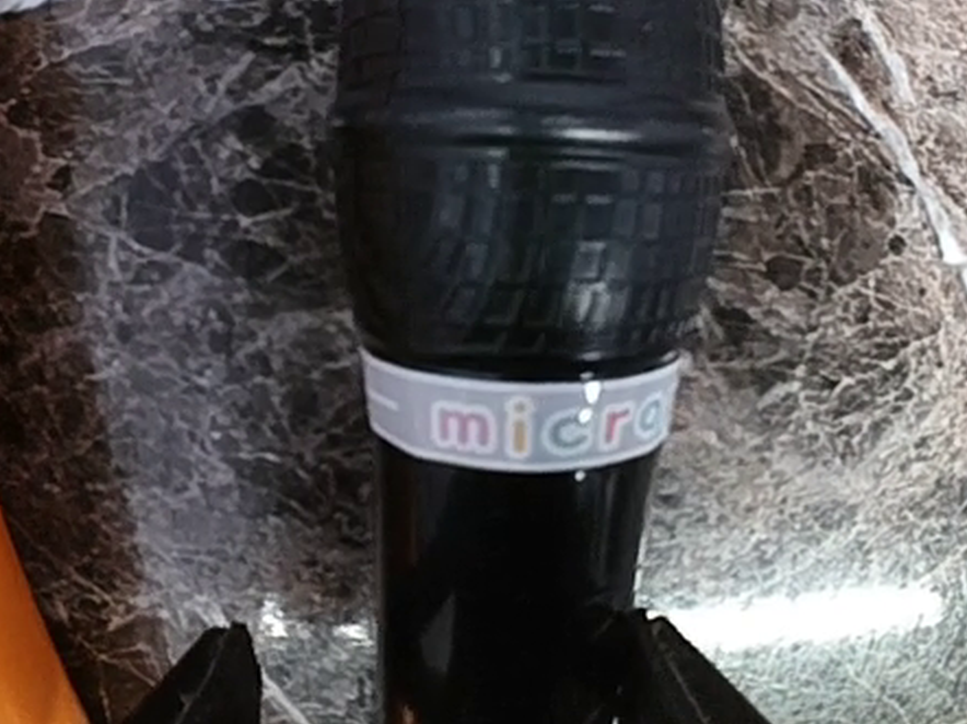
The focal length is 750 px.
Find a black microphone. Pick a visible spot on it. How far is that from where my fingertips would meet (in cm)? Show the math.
Where the fingertips would meet: at (439, 660), depth ~ 9.2 cm
Black microphone: at (534, 134), depth ~ 6.3 cm
Forward = object depth - fingertip depth = 6.3 - 9.2 = -2.9 cm
Right of the fingertips ~ 0.7 cm
Down from the fingertips ~ -6.5 cm
Straight-line distance = sqrt(forward**2 + right**2 + down**2) = sqrt((-2.9)**2 + 0.7**2 + (-6.5)**2) = 7.2 cm
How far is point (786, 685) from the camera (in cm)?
11.1
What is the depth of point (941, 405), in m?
0.106
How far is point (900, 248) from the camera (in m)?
0.104
